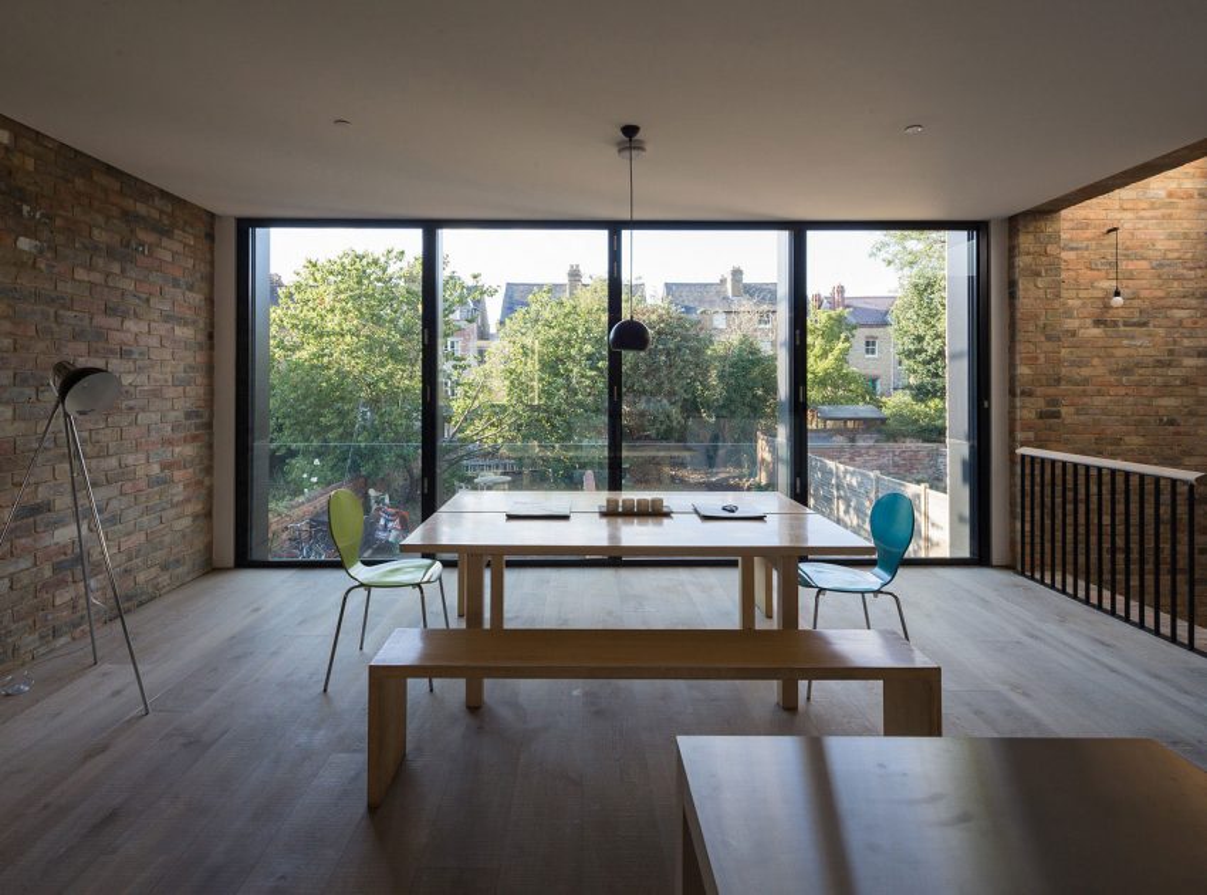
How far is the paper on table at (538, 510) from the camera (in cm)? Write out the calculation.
Edge pixels: (506, 510), (570, 510)
Physical size ~ 31.2 cm
Size in pixels = 570 - 506 = 64 px
Focal length ~ 780 px
Distance = focal length * physical size / size in pixels = 780 * 31.2 / 64 = 380.2 cm
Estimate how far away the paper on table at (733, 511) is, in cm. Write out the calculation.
Edge pixels: (693, 511), (766, 512)
Physical size ~ 34.5 cm
Size in pixels = sqrt((766 - 693)**2 + (512 - 511)**2) = 73 px
Distance = focal length * physical size / size in pixels = 780 * 34.5 / 73 = 368.6 cm
